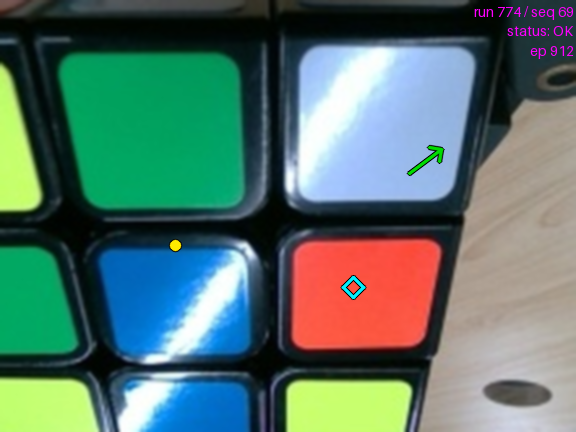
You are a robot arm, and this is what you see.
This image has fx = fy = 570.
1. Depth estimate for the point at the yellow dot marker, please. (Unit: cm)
Looks like 7.2 cm.
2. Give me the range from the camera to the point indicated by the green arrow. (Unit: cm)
Approximately 6.5 cm.
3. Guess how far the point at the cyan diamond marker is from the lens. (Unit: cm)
Close to 7.5 cm.
